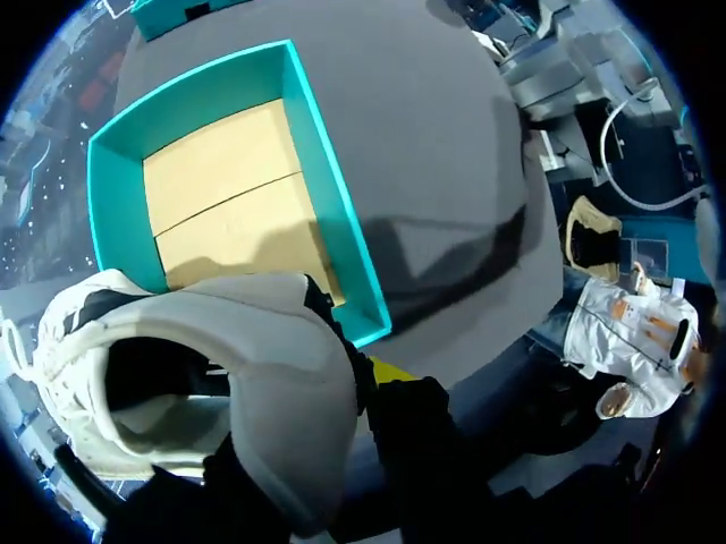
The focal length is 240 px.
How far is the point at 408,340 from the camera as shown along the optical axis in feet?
1.350

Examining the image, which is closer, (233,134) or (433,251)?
(233,134)

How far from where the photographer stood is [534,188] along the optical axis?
463 mm

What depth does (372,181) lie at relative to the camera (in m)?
0.365

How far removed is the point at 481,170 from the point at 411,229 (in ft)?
0.717

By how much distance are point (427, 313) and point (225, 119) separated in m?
0.483

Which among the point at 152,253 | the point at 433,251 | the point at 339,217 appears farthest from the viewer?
the point at 433,251

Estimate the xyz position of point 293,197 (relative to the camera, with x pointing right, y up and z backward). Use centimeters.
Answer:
(-9.1, 10.8, -33.3)

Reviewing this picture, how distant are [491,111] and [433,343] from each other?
0.552 meters

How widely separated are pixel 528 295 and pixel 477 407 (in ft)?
5.116

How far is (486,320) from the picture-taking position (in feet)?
1.495

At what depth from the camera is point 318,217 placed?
0.330 meters

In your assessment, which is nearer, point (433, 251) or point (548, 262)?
point (433, 251)

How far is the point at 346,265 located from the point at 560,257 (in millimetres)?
663

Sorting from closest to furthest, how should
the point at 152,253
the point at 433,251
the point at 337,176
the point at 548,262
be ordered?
the point at 337,176, the point at 152,253, the point at 433,251, the point at 548,262

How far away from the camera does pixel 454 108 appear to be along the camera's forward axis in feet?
1.271

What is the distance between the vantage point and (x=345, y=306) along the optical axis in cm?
35.8

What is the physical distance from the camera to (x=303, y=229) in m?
0.343

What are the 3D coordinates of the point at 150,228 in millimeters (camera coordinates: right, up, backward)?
(-326, 69, -275)

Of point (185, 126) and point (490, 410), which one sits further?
point (490, 410)

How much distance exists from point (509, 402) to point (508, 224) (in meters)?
2.064

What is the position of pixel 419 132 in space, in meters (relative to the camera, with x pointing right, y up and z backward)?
(0.117, 0.254, -0.375)

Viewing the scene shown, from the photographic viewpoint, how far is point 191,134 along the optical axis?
276 mm
